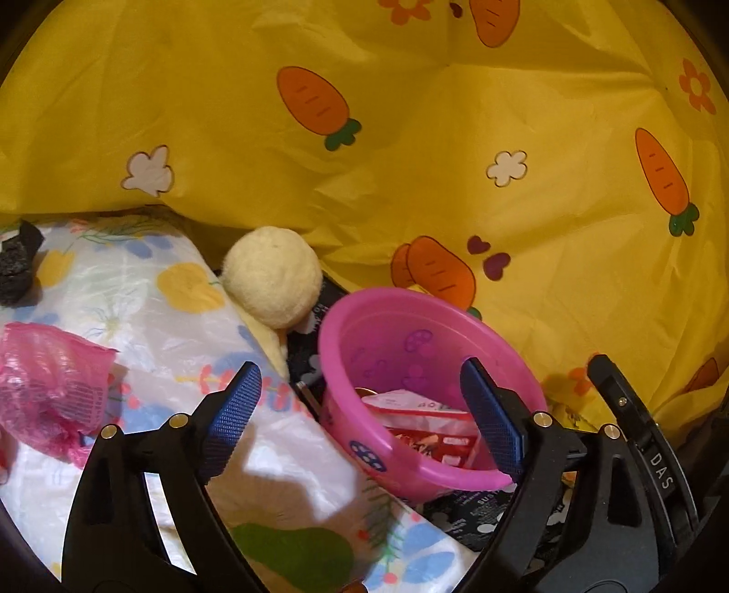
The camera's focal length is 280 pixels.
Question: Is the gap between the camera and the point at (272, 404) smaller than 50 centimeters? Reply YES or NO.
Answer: YES

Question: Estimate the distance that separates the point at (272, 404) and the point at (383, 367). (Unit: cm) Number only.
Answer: 18.9

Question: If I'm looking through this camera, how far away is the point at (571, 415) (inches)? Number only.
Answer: 12.6

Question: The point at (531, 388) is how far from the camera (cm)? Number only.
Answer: 24.8

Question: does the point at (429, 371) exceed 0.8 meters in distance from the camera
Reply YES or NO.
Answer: NO

